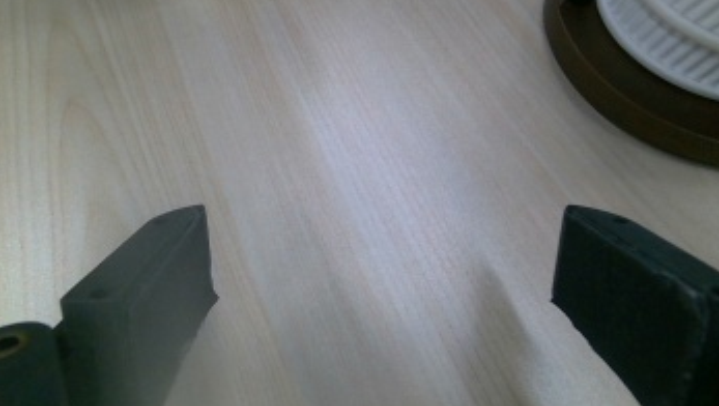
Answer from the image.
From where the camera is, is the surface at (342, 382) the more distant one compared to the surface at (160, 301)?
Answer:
Yes
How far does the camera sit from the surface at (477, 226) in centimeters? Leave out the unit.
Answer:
13.2
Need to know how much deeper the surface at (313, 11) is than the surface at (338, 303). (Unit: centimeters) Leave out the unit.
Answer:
4.2
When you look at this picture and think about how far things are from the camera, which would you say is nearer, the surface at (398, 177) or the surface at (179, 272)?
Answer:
surface at (179, 272)
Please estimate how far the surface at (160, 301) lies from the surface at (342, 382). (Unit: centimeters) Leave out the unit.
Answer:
6.0
